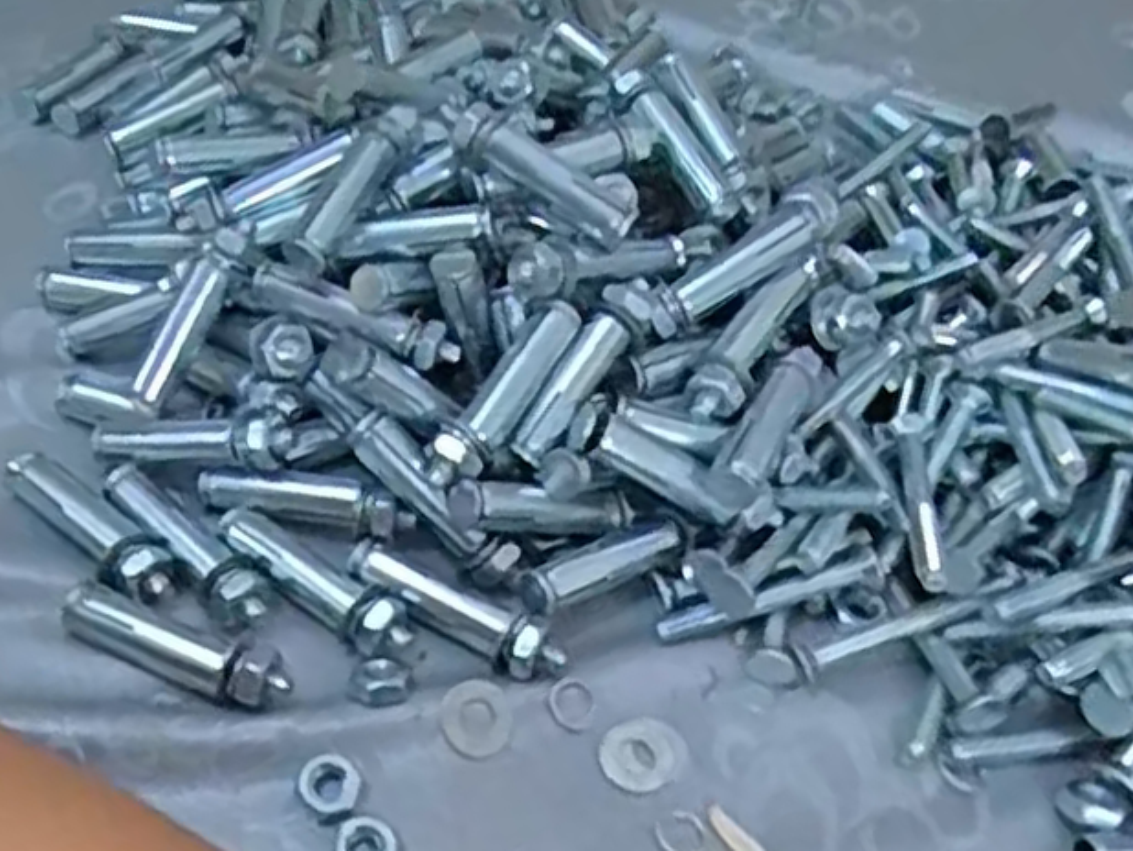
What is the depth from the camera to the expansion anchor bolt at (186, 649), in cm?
27.2
